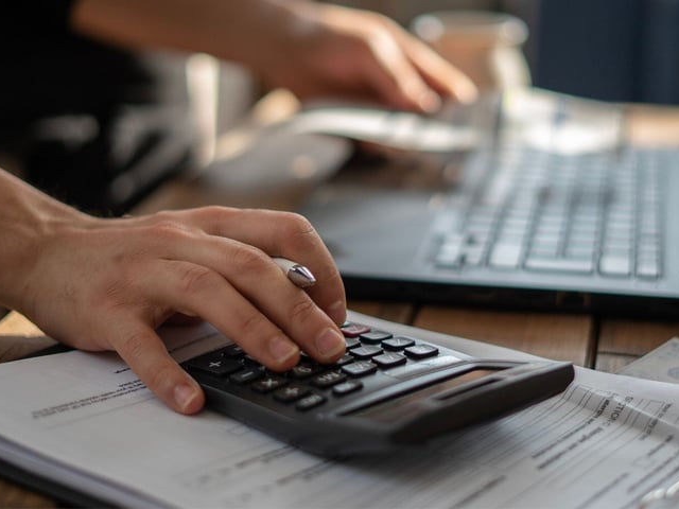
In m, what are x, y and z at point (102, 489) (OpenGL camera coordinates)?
(-0.11, -0.11, -0.45)

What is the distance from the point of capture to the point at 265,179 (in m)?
1.06

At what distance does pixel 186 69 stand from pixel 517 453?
119 cm

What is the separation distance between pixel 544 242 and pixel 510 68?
59cm

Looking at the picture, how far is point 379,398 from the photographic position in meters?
0.47

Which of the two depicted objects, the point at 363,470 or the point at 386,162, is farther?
the point at 386,162

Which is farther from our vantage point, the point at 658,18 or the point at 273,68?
the point at 658,18

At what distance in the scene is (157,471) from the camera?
449mm

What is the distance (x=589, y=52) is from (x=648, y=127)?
1375 millimetres

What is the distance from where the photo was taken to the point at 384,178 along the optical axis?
3.27ft

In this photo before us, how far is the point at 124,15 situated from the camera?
4.12 ft

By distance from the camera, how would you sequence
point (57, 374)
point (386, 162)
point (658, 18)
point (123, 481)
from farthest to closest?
point (658, 18) > point (386, 162) > point (57, 374) > point (123, 481)

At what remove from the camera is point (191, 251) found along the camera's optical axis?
22.8 inches

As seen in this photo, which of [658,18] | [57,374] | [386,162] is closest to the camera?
[57,374]

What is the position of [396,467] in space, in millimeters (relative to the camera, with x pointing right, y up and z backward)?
(28, -104, -469)

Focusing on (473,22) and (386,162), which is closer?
(386,162)

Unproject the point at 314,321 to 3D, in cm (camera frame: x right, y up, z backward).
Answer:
(-1, -4, -53)

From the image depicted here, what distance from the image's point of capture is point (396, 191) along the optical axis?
949 millimetres

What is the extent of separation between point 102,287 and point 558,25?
2.23 meters

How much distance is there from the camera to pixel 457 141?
3.61ft

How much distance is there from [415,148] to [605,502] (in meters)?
0.67

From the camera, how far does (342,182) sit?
38.5 inches

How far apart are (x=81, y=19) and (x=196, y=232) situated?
2.49 feet
